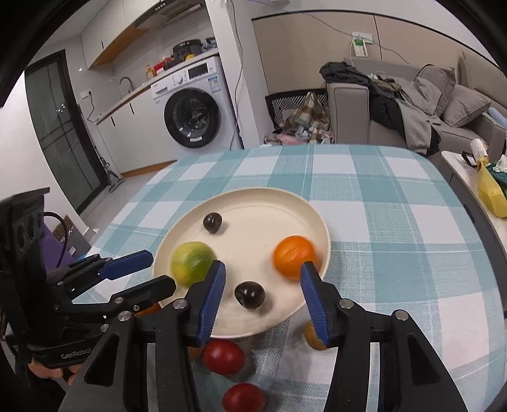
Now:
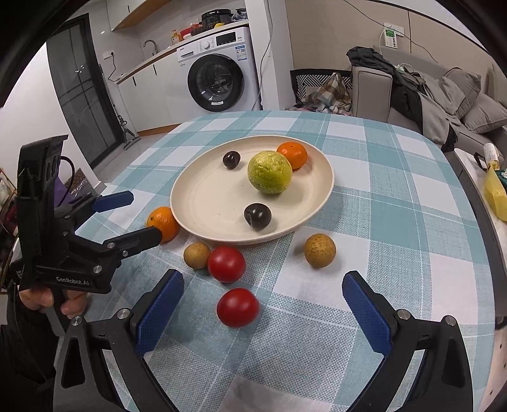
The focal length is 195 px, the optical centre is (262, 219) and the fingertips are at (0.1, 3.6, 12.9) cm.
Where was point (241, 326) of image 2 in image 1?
out of view
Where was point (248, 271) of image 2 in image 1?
[248, 360]
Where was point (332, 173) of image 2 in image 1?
[326, 231]
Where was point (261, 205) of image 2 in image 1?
[253, 283]
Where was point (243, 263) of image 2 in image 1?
[242, 354]
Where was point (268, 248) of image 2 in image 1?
[265, 332]
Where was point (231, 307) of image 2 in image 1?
[236, 403]
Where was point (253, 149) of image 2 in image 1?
[234, 205]
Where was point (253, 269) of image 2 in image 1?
[253, 356]
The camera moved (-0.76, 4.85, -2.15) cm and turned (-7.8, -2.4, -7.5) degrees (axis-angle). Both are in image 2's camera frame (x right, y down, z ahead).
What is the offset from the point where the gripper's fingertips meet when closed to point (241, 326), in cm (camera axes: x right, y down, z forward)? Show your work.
Match in image 1: out of view, so can't triangulate
Estimated depth ≈ 12.5 cm
Right of the camera ≈ -1.5 cm
Down from the camera ≈ 7.8 cm
Offset = (right, down, depth) - fingertips = (-1.5, 7.8, 12.5) - (0.1, 3.6, 12.9) = (-1.6, 4.2, -0.4) cm
Between the fingers? no
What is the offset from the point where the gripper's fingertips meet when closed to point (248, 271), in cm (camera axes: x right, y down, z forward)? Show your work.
Match in image 1: (248, 360)
Lens distortion: too large to triangulate
Estimated depth ≈ 16.8 cm
Right of the camera = (x - centre x) * depth / focal length = (248 - 262) * 16.8 / 195 = -1.2 cm
Down from the camera = (y - centre y) * depth / focal length = (271 - 219) * 16.8 / 195 = 4.5 cm
Offset = (right, down, depth) - fingertips = (-1.2, 4.5, 16.8) - (0.1, 3.6, 12.9) = (-1.3, 0.9, 3.9) cm
Between the fingers? no
